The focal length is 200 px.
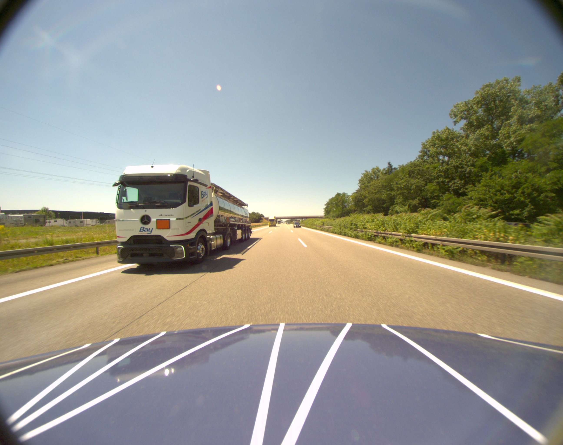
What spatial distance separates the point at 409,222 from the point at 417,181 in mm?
40321

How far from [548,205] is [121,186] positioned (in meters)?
48.0

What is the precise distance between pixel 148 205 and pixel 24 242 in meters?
11.5

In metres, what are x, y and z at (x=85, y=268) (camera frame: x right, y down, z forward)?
(-7.97, 1.77, 8.00)

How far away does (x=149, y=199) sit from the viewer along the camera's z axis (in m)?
8.29

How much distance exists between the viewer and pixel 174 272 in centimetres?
696

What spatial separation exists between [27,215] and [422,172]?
85180 mm

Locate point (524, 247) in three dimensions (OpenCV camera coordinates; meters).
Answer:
(7.00, 0.67, 5.73)

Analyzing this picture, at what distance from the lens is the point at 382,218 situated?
43.8 ft

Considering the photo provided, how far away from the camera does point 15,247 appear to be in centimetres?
1028

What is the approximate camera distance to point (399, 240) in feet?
35.7

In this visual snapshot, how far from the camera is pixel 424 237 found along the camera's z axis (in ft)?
31.4

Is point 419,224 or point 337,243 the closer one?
point 419,224

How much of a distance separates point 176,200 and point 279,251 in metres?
5.61

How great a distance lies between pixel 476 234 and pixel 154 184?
11465mm

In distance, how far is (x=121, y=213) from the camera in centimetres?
657

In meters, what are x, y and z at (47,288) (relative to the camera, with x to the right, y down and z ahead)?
(-6.56, 1.76, 5.52)

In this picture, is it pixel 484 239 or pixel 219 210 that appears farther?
pixel 219 210

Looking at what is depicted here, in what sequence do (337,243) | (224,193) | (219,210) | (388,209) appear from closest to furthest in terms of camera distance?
(219,210) → (224,193) → (337,243) → (388,209)

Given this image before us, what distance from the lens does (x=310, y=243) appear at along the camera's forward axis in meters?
14.2

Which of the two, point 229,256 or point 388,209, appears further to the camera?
point 388,209

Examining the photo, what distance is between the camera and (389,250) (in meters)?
10.1

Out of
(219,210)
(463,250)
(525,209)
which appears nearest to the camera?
(463,250)
